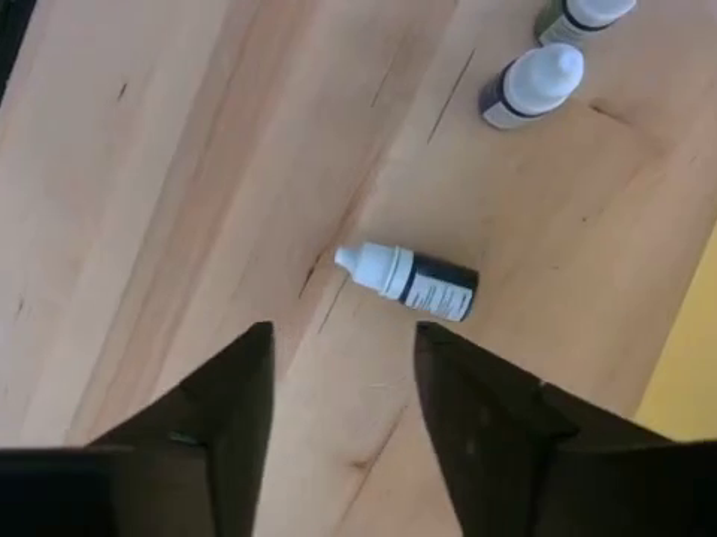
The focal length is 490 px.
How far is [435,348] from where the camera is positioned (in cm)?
10.0

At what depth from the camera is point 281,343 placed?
18.1 cm

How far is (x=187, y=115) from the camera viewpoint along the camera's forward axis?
171 mm

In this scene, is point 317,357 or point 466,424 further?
point 317,357

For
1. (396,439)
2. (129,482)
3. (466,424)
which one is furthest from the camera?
(396,439)

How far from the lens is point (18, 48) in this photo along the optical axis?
6.54 inches

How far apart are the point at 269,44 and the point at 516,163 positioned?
0.317 ft

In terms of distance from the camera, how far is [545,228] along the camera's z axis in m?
0.179

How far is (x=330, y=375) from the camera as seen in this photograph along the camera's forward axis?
0.600ft

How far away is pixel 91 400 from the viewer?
0.181 m

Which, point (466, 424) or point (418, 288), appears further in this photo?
point (418, 288)

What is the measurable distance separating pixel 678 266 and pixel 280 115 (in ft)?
0.494

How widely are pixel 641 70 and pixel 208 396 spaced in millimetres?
180

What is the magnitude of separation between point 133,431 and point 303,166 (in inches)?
5.11

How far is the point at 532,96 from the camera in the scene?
141 mm

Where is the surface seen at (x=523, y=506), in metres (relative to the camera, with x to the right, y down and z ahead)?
(0.023, 0.033, 0.071)

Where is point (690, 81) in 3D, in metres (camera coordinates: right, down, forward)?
(0.112, -0.064, 0.175)

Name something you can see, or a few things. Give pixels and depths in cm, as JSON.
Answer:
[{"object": "small dark food coloring bottle", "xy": [413, 281], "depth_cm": 16.4}]
